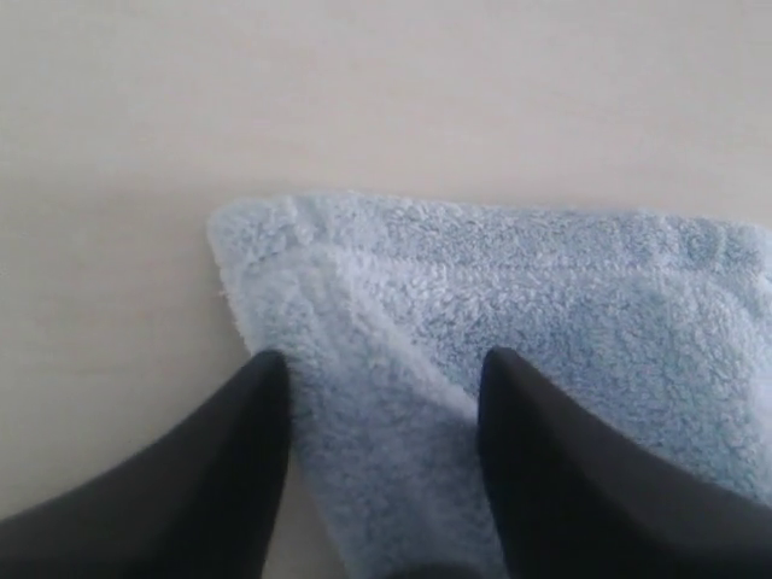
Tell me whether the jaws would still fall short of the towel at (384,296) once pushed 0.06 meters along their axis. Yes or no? no
